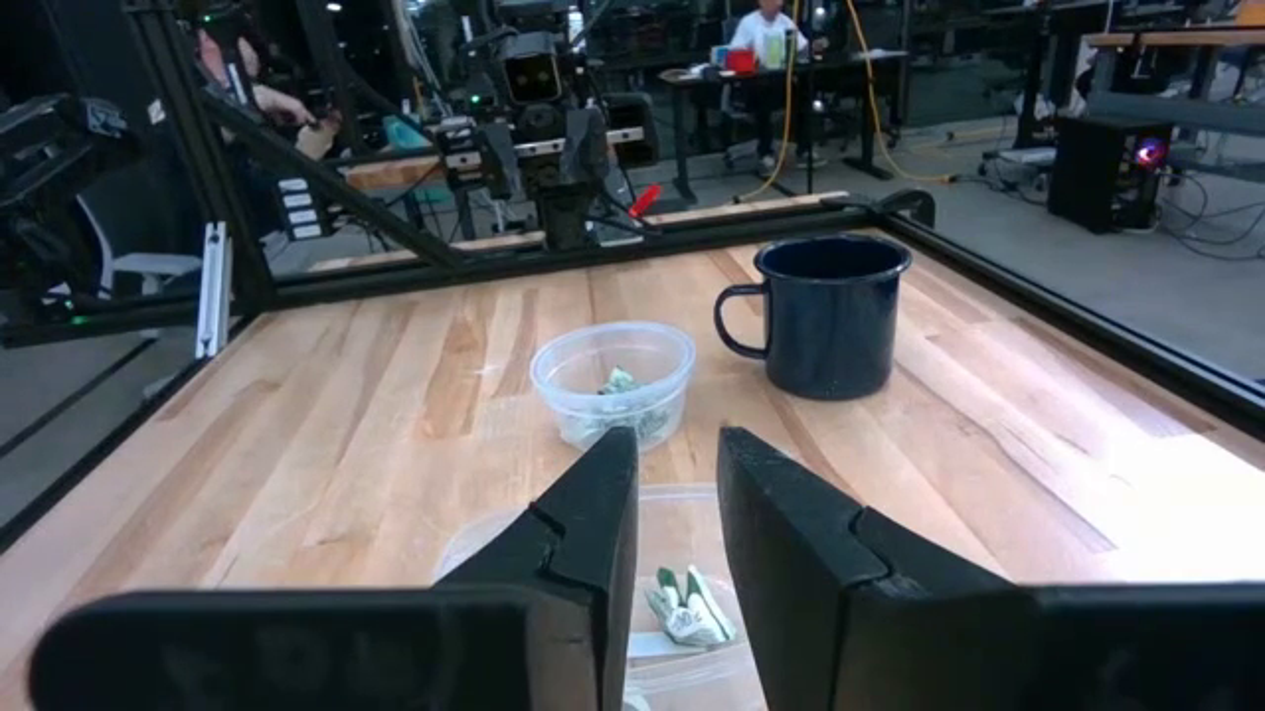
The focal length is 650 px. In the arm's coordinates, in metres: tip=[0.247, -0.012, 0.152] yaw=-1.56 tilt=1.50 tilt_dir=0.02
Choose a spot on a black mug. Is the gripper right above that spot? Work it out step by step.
Black mug: at (821, 315)
Where the gripper would land: below the picture
Offset right in the picture ≈ 0.097 m
Offset up in the picture ≈ 0.292 m
Picture right, in the arm's axes = (cos(yaw), sin(yaw)) = (cos(-1.56), sin(-1.56)) = (0.011, -1.000)
Picture up, in the arm's axes = (-sin(yaw), cos(yaw)) = (1.000, 0.011)
Move = offset right * picture right + offset up * picture up = 0.097 * (0.011, -1.000) + 0.292 * (1.000, 0.011) = (0.293, -0.094) m
Target = tip + move = (0.247, -0.012) + (0.293, -0.094) = (0.540, -0.106) m
Distance to move = sqrt(0.293^2 + (-0.094)^2) = 0.308 m
Lined up (within 0.02 m)? 0.308 >= 0.02, so no
